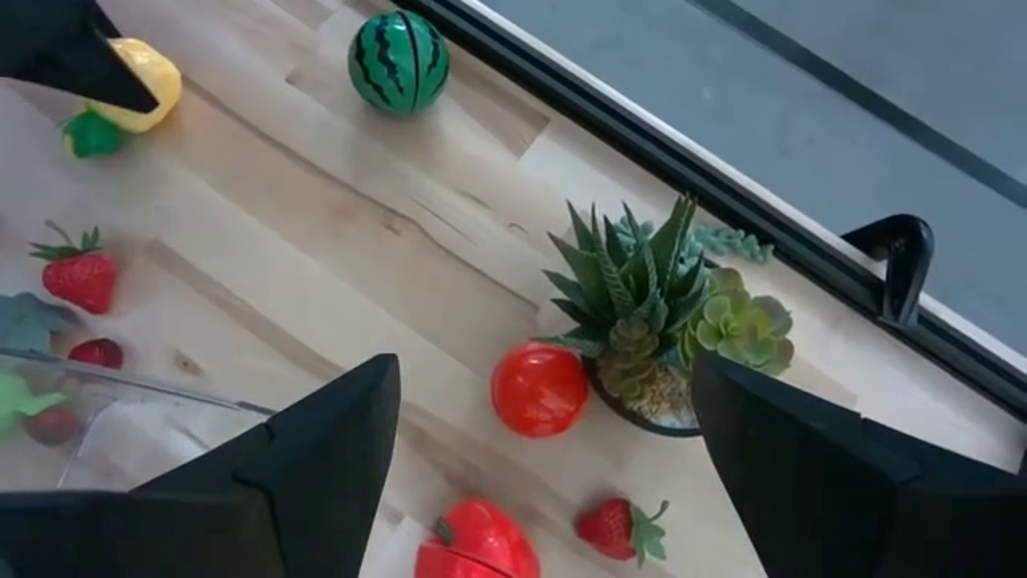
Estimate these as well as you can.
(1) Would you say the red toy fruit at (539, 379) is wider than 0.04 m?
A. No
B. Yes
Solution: B. Yes
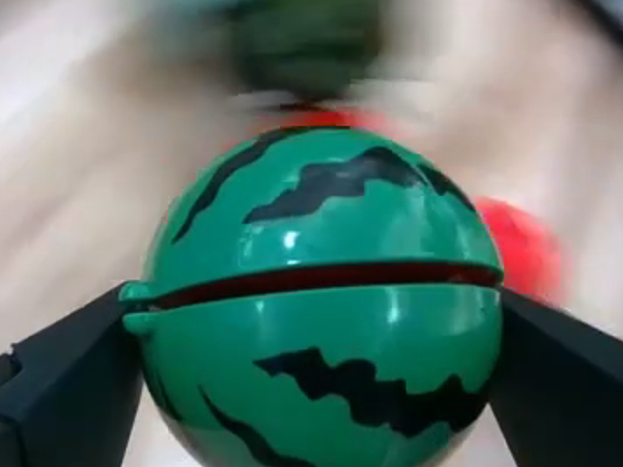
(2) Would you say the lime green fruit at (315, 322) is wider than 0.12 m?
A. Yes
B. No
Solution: B. No
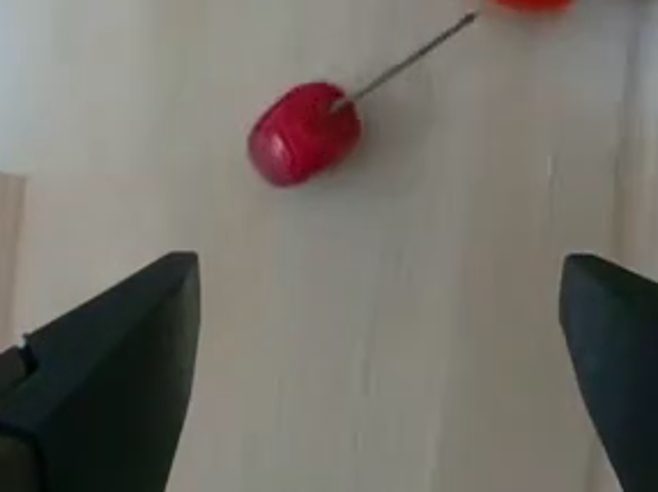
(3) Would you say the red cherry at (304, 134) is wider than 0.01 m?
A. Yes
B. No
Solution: A. Yes
